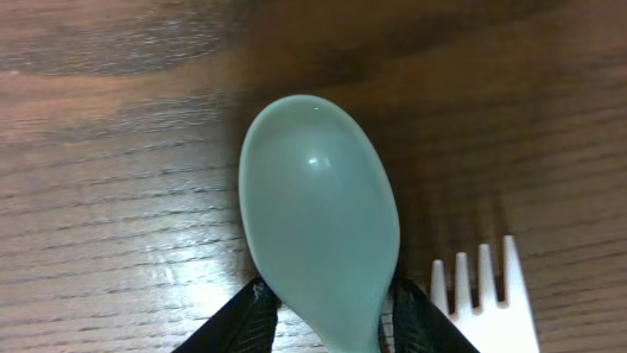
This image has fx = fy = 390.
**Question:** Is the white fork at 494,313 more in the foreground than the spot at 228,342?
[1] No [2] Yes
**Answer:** [1] No

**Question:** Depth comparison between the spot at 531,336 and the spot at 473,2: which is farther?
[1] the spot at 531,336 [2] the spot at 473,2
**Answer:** [1] the spot at 531,336

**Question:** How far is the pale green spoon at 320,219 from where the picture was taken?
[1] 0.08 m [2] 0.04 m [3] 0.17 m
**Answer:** [1] 0.08 m

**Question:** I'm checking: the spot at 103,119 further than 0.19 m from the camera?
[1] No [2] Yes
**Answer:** [1] No

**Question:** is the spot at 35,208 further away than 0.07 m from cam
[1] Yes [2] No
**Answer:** [1] Yes

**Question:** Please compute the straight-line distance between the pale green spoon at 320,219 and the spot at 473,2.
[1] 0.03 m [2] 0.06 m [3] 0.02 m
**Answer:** [2] 0.06 m

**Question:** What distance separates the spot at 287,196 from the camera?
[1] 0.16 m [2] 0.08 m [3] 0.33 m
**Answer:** [2] 0.08 m

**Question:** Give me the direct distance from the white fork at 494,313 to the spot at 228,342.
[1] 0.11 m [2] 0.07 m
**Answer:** [2] 0.07 m

